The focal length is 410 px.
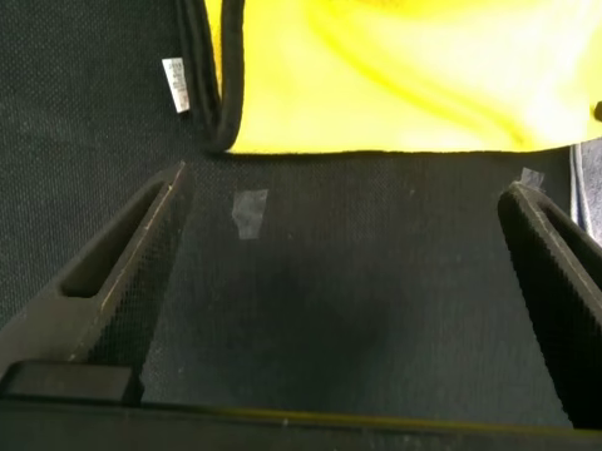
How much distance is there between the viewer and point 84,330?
0.070m

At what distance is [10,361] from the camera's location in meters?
0.064

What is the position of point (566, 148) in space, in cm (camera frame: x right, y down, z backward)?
(19.9, -5.8, -30.1)

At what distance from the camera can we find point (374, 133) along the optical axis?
0.220 metres

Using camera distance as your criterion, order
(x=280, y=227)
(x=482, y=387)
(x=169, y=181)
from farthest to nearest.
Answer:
(x=482, y=387) > (x=280, y=227) > (x=169, y=181)

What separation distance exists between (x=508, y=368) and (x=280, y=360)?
0.183 meters

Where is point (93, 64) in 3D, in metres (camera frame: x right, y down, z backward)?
(-0.095, -0.074, -0.183)

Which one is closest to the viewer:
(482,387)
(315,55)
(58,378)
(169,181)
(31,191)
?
(58,378)

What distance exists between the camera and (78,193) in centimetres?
18.5

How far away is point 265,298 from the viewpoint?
224 mm

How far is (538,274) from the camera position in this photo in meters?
0.099

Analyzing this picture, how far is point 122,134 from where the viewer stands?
7.49 inches

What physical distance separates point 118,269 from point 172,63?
0.461ft

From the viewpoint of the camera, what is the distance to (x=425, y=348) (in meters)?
0.269

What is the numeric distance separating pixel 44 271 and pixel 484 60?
0.244 m

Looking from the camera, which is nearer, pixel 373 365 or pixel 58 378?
pixel 58 378

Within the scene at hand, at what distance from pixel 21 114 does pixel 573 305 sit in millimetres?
210

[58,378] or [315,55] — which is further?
[315,55]

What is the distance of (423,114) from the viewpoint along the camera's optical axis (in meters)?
0.227

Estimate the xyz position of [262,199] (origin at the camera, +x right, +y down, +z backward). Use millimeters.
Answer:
(-21, -14, -219)

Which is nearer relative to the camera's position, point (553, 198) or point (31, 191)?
point (31, 191)

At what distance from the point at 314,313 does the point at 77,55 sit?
17.7 centimetres

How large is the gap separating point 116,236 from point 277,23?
0.147 metres
